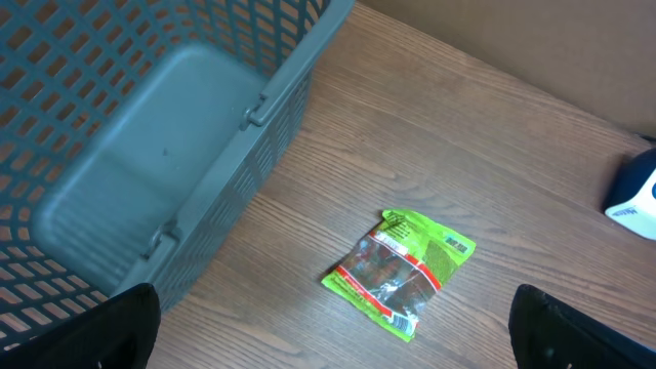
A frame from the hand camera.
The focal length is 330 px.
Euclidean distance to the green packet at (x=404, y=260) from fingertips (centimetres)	36.8
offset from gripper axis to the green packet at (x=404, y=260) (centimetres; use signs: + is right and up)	(9.9, -21.2)
